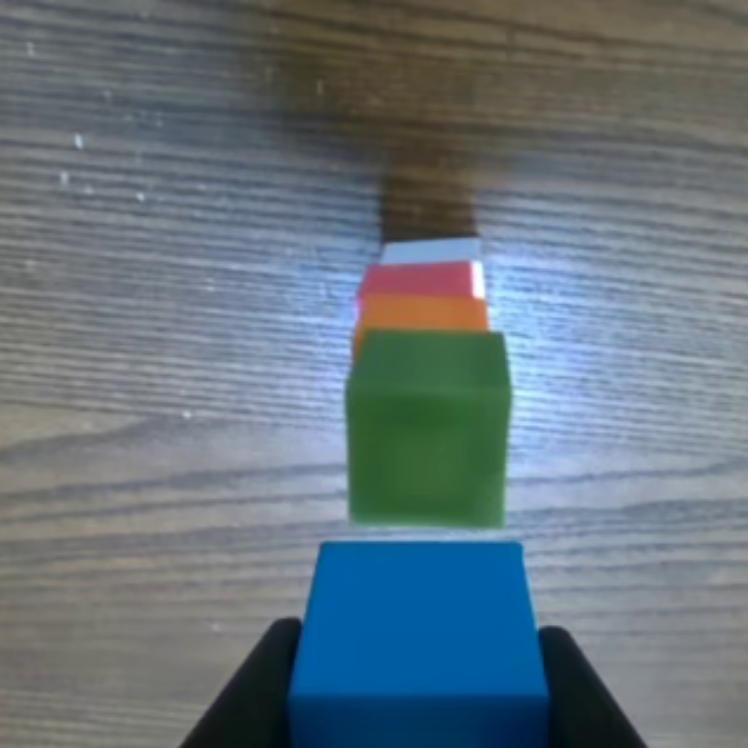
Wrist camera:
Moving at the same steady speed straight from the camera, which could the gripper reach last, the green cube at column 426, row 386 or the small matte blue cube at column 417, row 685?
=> the green cube
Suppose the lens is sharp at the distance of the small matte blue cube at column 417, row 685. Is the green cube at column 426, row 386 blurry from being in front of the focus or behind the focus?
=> behind the focus
